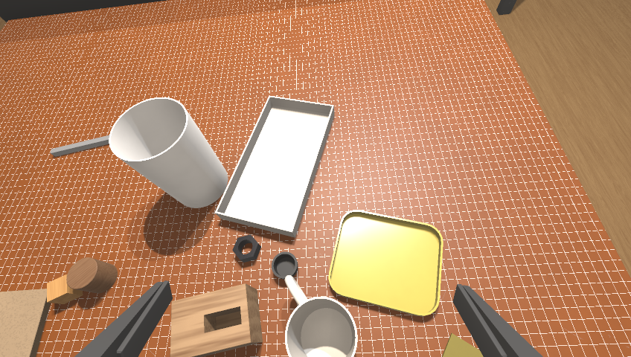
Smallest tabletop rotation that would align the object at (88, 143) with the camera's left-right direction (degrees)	13
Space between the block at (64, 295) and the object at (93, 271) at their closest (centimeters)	1.0
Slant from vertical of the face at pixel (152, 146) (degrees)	2
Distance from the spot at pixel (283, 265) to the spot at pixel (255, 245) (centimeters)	4.9
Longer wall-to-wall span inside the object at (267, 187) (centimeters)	22.7
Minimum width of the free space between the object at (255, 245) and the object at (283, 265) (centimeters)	2.8
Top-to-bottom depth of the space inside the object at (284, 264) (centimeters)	1.5
